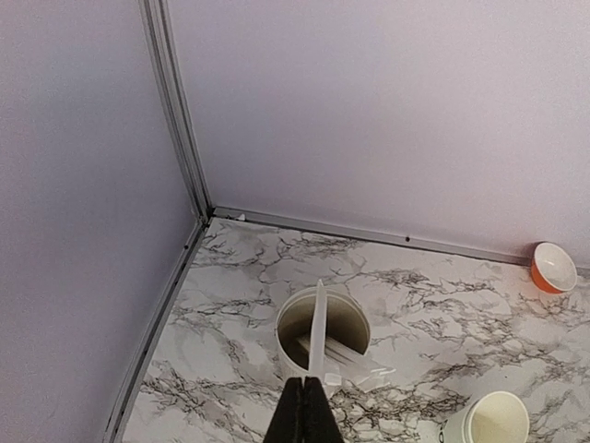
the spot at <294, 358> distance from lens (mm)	331
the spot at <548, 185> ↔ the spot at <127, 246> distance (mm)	721
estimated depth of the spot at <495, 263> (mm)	552
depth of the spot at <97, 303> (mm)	376
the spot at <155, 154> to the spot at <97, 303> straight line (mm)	256
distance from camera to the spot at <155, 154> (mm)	475
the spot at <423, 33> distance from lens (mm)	328
